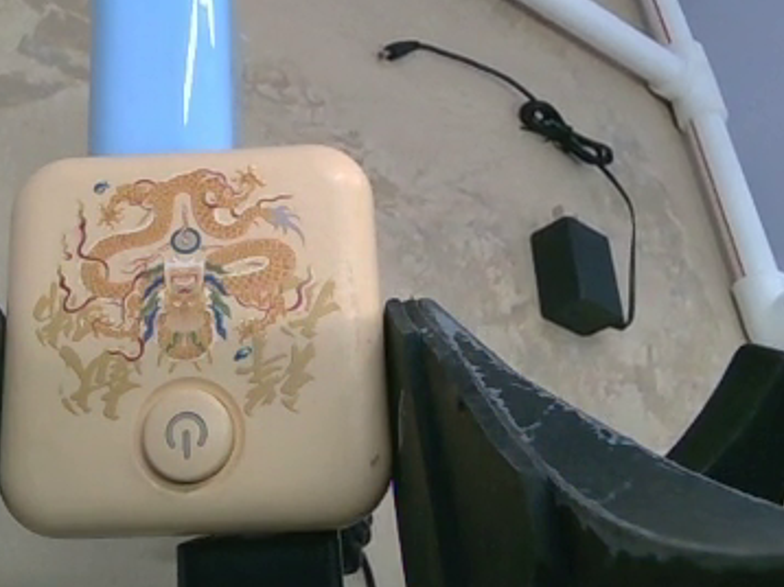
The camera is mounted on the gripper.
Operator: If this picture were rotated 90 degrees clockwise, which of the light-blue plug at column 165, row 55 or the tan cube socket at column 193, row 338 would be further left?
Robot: the tan cube socket
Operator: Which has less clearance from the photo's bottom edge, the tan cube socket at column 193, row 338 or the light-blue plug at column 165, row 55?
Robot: the tan cube socket
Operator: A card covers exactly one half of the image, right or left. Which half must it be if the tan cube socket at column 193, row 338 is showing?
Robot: right
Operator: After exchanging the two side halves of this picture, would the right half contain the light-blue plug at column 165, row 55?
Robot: yes
